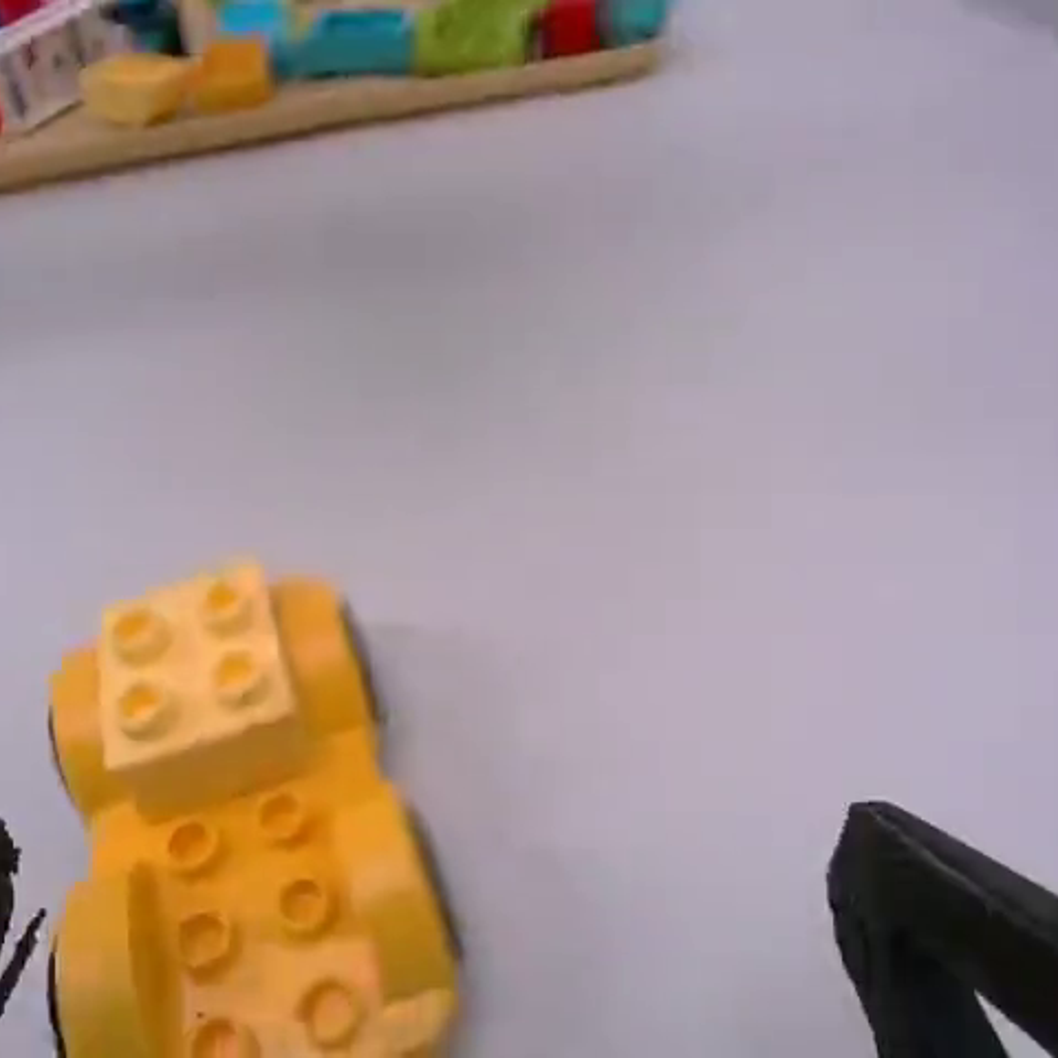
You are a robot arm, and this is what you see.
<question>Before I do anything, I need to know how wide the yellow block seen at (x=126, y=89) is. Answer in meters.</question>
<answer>around 0.052 m</answer>
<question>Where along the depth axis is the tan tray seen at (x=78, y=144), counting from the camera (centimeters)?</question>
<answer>around 40.8 cm</answer>
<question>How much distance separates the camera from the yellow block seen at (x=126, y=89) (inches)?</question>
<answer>around 15.9 in</answer>
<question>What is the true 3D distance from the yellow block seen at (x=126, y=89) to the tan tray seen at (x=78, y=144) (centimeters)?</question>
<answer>around 3.5 cm</answer>
